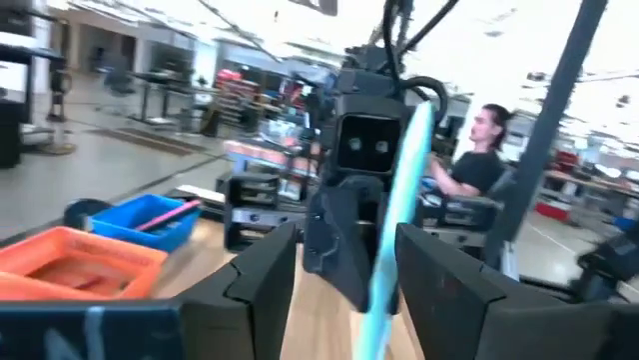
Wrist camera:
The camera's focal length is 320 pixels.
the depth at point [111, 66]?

4733 millimeters from the camera.

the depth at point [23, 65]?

3191 millimeters from the camera.

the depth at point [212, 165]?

3973 millimeters from the camera.

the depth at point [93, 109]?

4984 millimeters from the camera.

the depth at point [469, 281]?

66 millimeters from the camera.

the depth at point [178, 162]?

3867 millimeters from the camera.

